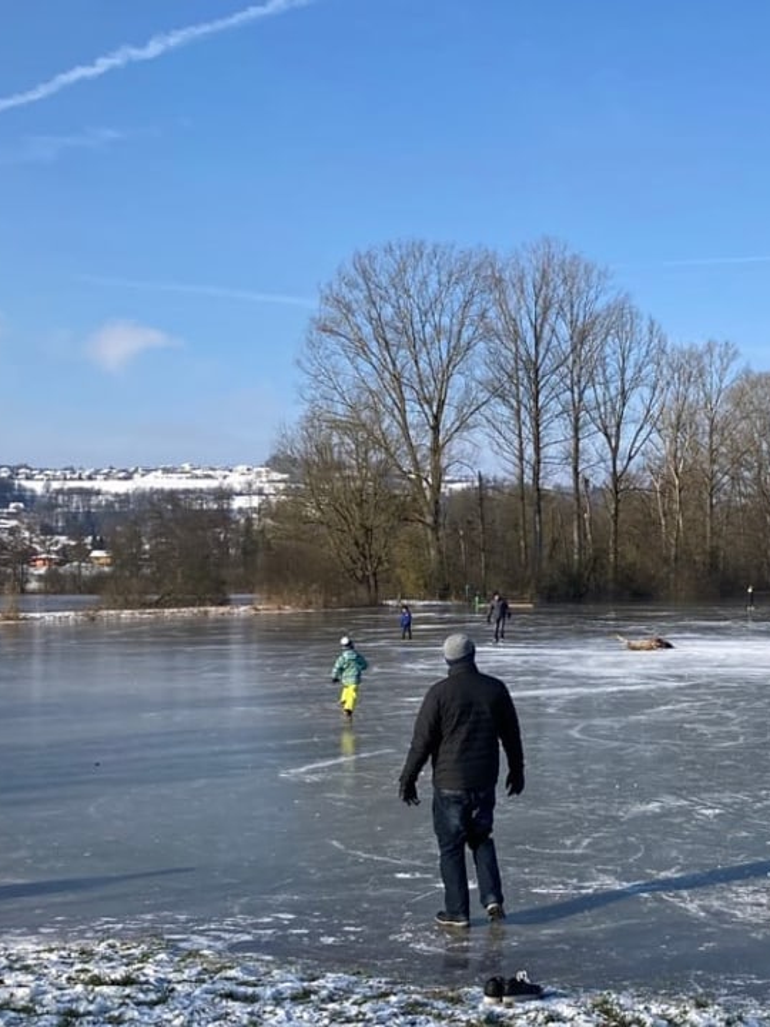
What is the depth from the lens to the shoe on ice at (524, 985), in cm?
509.4
